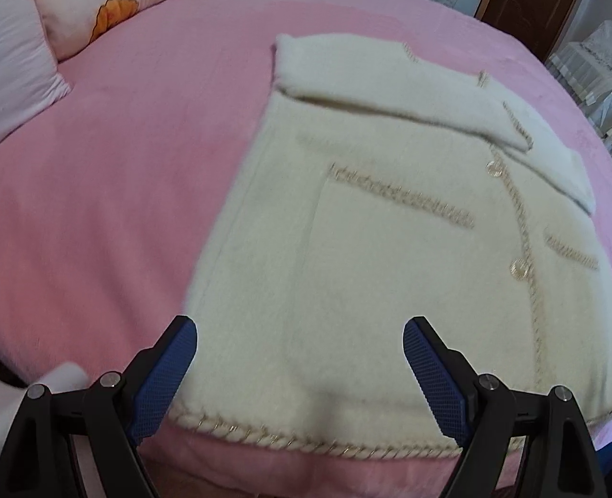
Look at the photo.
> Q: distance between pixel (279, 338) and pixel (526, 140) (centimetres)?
46.9cm
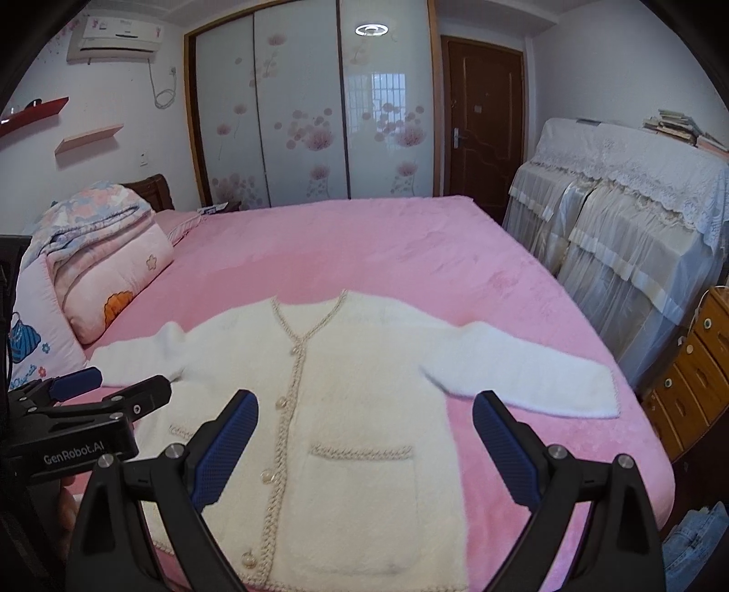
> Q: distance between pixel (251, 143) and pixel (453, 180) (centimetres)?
202.0cm
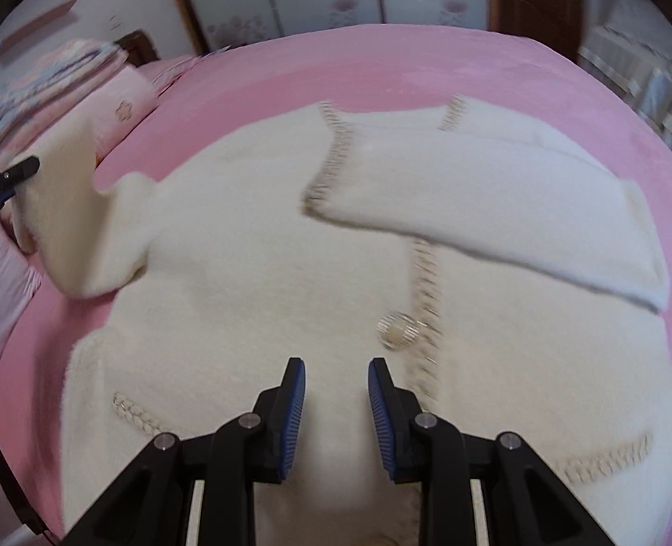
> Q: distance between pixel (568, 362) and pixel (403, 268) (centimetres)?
13.3cm
